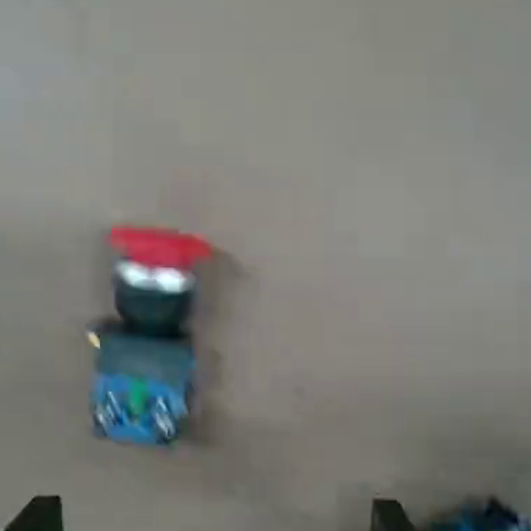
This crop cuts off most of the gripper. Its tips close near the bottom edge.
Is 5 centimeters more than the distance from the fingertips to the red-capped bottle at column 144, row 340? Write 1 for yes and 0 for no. 0
